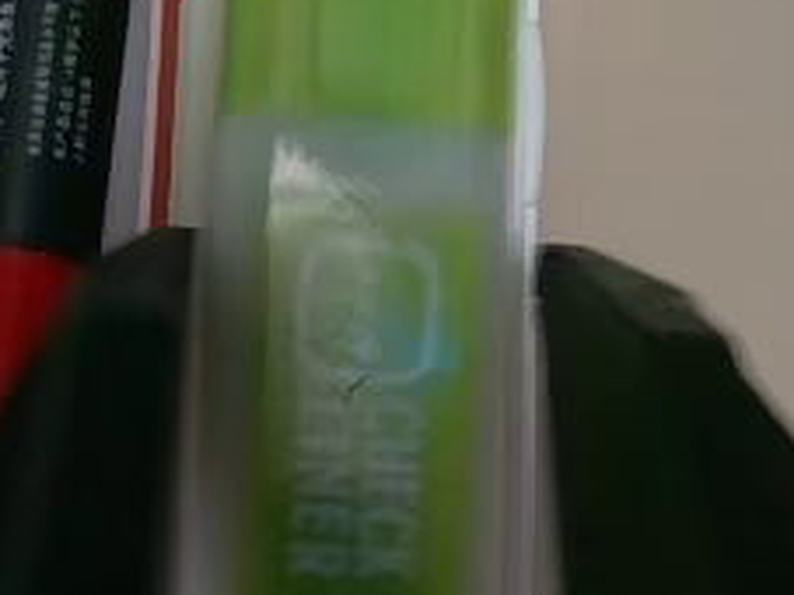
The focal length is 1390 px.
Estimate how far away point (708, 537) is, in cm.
8.3
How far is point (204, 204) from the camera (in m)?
0.12
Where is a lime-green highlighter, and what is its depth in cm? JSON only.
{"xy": [358, 194], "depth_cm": 12.1}
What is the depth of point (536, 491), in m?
0.14
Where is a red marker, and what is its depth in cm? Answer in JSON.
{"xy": [26, 159], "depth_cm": 14.0}
